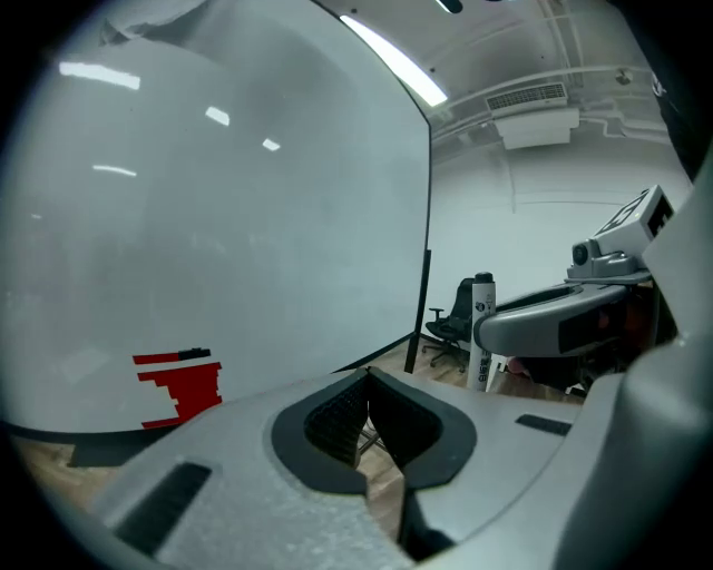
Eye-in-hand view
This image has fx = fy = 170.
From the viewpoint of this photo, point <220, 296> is 6 inches away.
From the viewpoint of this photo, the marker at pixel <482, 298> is 4 inches away.
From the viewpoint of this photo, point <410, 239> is 20 inches away.
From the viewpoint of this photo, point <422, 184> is 21 inches away.
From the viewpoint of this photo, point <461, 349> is 85 inches away.
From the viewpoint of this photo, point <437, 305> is 97 inches away.
